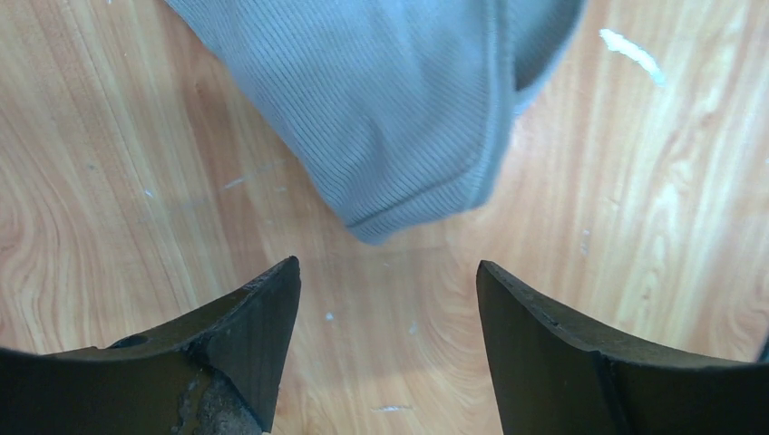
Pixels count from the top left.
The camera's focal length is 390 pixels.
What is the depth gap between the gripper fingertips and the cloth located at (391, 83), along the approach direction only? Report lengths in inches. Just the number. 1.1
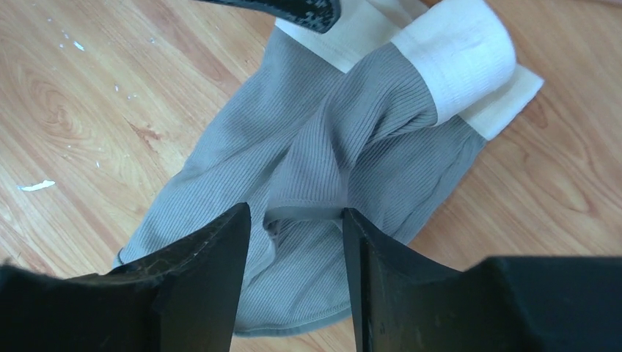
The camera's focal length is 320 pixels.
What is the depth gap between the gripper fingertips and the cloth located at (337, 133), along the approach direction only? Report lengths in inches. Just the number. 0.9
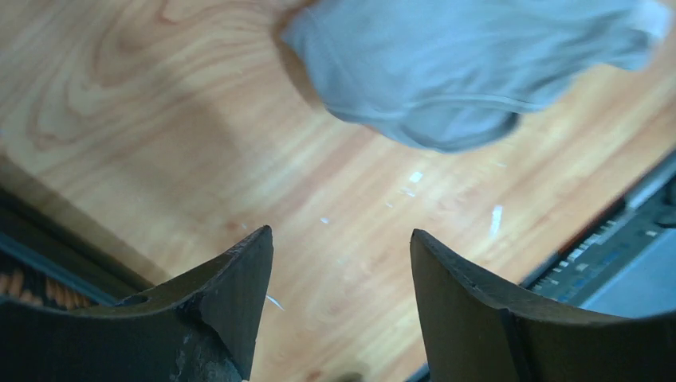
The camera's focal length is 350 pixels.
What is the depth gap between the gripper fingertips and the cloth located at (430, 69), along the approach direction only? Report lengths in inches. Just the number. 4.0
